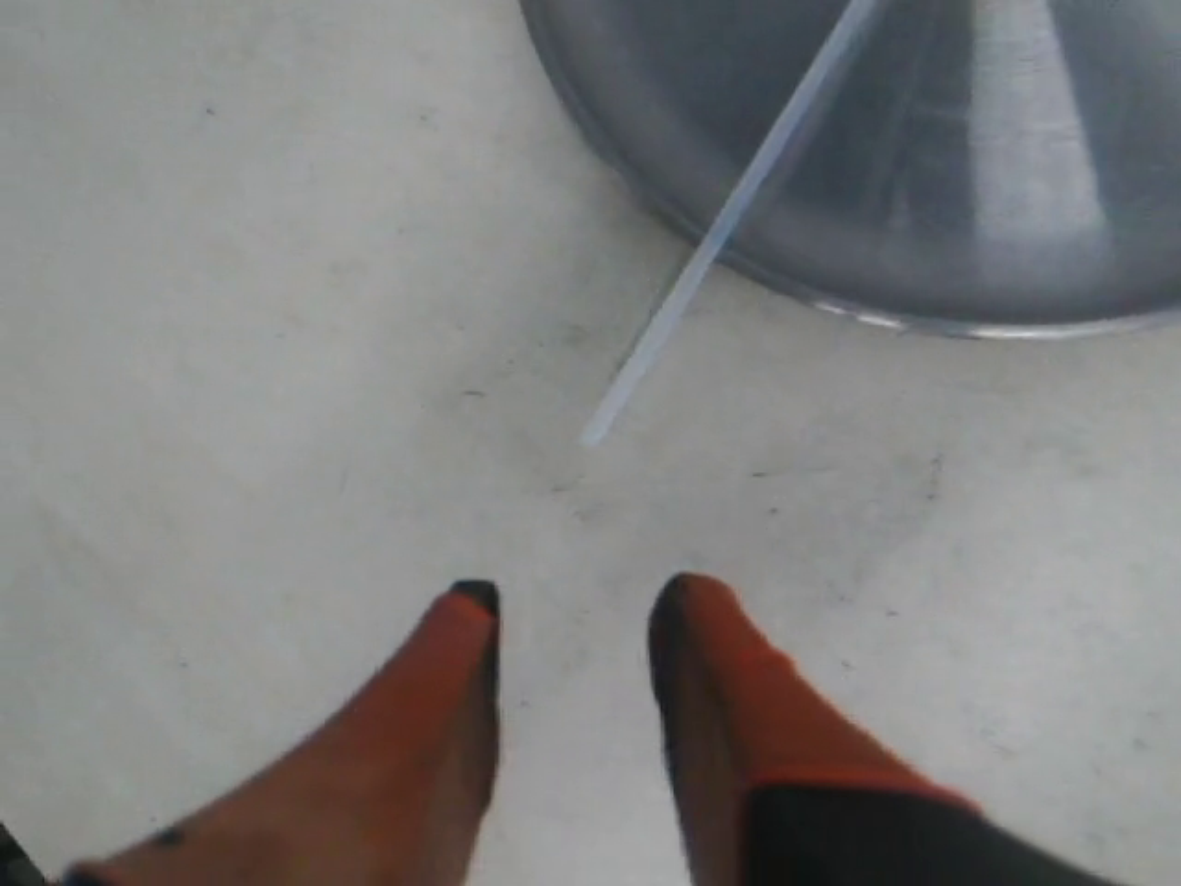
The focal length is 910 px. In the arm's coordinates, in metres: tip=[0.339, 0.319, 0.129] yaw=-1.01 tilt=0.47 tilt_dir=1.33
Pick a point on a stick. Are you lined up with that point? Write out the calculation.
Stick: pixel (689, 279)
Spot straight below the gripper: (741, 510)
Gap right in the picture ~ -0.018 m
Gap up in the picture ~ 0.064 m
Picture right, in the arm's axes = (cos(yaw), sin(yaw)) = (cos(-1.01), sin(-1.01)) = (0.532, -0.847)
Picture up, in the arm's axes = (-sin(yaw), cos(yaw)) = (0.847, 0.532)
Move = gap right * picture right + gap up * picture up = -0.018 * (0.532, -0.847) + 0.064 * (0.847, 0.532) = (0.045, 0.049) m
Goal = tip + move = (0.339, 0.319) + (0.045, 0.049) = (0.384, 0.368) m
Distance to move = sqrt(0.045**2 + 0.049**2) = 0.067 m
Lined up (within 0.02 m)? 0.067 >= 0.02, so no
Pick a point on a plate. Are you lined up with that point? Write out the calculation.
Plate: pixel (1034, 240)
Spot straight below the gripper: (741, 510)
Gap right in the picture ~ 0.070 m
Gap up in the picture ~ 0.072 m
Picture right, in the arm's axes = (cos(yaw), sin(yaw)) = (cos(-1.01), sin(-1.01)) = (0.532, -0.847)
Picture up, in the arm's axes = (-sin(yaw), cos(yaw)) = (0.847, 0.532)
Move = gap right * picture right + gap up * picture up = 0.070 * (0.532, -0.847) + 0.072 * (0.847, 0.532) = (0.098, -0.021) m
Goal = tip + move = (0.339, 0.319) + (0.098, -0.021) = (0.437, 0.298) m
Distance to move = sqrt(0.098**2 + (-0.021)**2) = 0.100 m
Lined up (within 0.02 m)? 0.100 >= 0.02, so no
